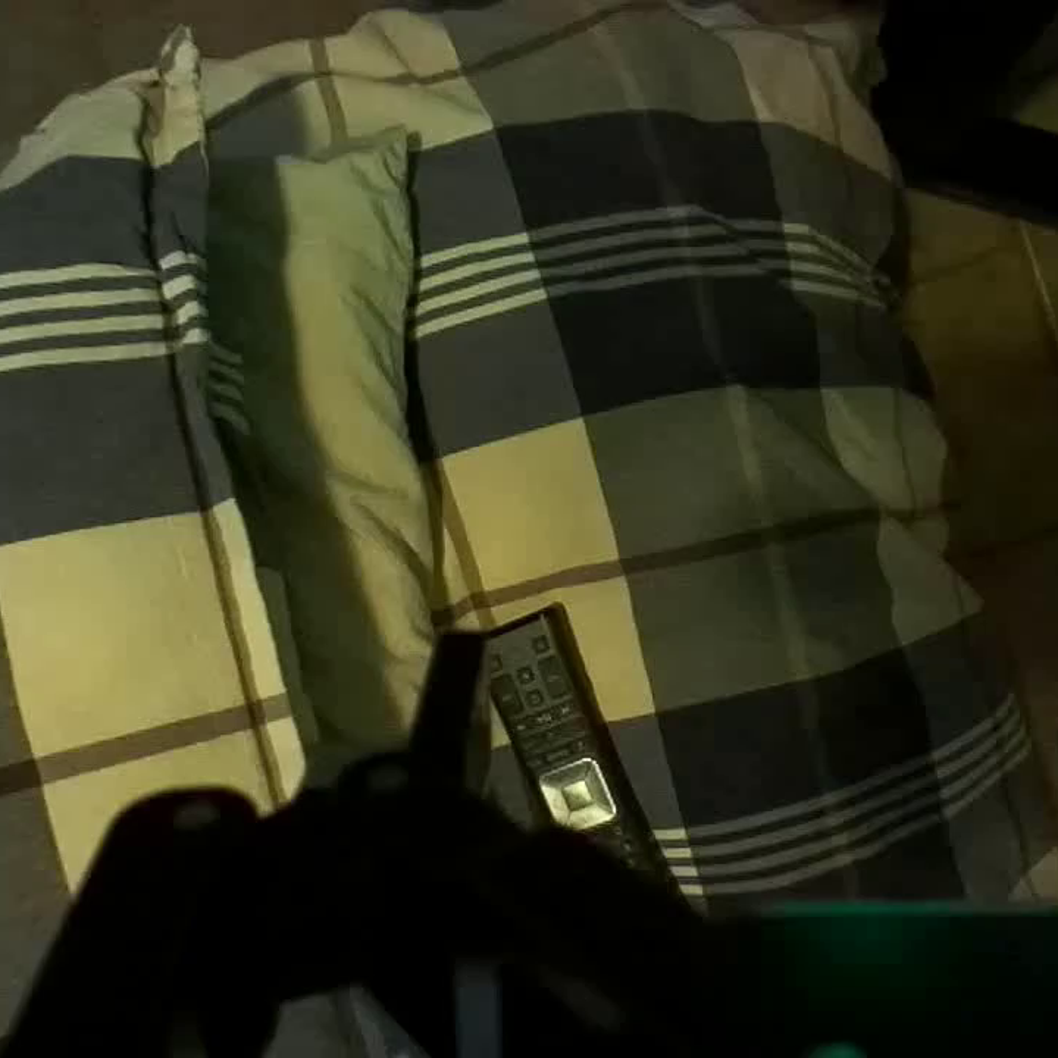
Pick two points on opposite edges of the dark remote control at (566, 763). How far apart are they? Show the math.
Actual size: about 4.9 cm
Edge pixels: (524, 781), (611, 745)
Size in pixels = sqrt((611 - 524)^2 + (781 - 745)^2) = 94 px
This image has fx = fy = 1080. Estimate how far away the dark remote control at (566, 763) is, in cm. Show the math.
Distance from the camera = focal length * actual size / size in pixels = 1080 * 4.9 / 94 = 56.3 cm
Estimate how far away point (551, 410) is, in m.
0.532
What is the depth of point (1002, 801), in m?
0.608
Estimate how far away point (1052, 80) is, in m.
1.105
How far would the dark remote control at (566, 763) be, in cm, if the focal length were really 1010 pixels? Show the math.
Distance from the camera = focal length * actual size / size in pixels = 1010 * 4.9 / 94 = 52.6 cm
